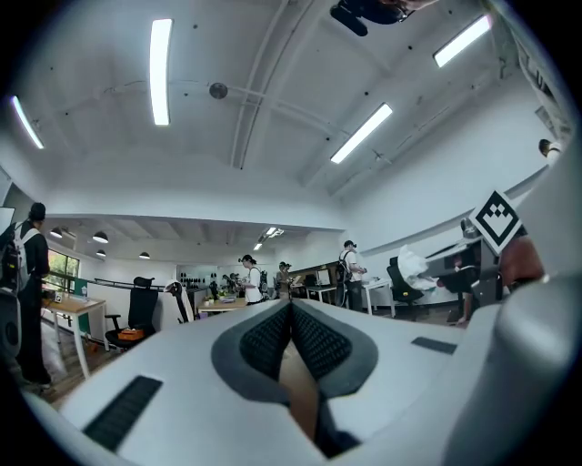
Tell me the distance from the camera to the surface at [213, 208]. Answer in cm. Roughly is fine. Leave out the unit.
221

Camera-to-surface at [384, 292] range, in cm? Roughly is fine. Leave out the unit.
266

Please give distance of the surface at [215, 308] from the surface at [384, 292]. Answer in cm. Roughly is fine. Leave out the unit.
345

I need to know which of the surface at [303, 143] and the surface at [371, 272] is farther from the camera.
surface at [371, 272]

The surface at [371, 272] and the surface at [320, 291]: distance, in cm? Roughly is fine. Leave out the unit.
136

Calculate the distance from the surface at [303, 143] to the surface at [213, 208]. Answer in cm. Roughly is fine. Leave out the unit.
211

